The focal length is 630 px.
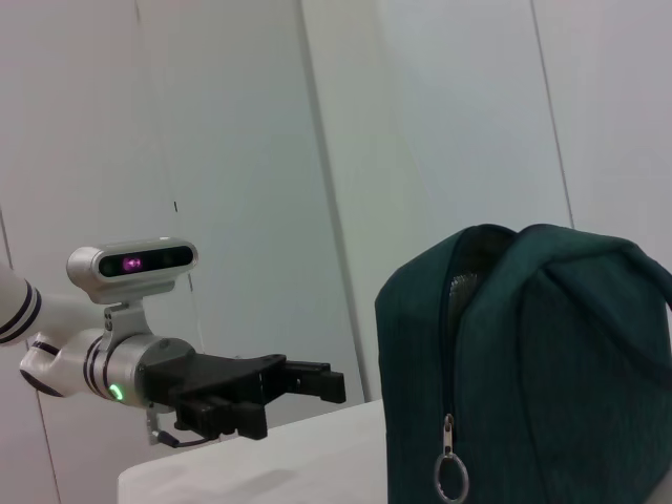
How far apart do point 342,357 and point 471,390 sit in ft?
3.776

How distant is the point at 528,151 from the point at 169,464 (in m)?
0.551

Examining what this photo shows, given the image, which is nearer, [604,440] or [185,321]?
[604,440]

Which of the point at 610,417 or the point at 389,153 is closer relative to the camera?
the point at 610,417

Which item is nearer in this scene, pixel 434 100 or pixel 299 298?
pixel 434 100

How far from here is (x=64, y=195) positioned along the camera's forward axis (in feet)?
4.452

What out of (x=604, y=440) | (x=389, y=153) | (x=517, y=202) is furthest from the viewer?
(x=389, y=153)

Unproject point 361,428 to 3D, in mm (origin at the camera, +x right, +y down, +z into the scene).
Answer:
(21, 198, 720)

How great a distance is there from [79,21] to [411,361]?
1289 mm

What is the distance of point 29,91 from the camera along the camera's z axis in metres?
1.339

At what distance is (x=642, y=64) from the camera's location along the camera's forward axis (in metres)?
0.604

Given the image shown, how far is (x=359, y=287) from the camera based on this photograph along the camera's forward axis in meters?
1.338

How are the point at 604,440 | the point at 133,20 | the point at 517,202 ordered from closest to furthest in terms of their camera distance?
1. the point at 604,440
2. the point at 517,202
3. the point at 133,20

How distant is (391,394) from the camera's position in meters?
0.374

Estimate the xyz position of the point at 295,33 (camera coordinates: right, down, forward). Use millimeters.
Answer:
(-106, -491, 1420)

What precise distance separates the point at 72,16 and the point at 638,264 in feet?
4.395

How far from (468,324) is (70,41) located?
4.249ft

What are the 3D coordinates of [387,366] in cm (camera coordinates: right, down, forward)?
(2.6, 6.7, 37.4)

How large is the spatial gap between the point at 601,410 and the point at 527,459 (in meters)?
0.050

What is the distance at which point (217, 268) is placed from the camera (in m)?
1.420

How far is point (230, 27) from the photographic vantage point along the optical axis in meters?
1.393

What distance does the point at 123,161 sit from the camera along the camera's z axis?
137.3 cm

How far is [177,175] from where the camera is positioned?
139.2cm
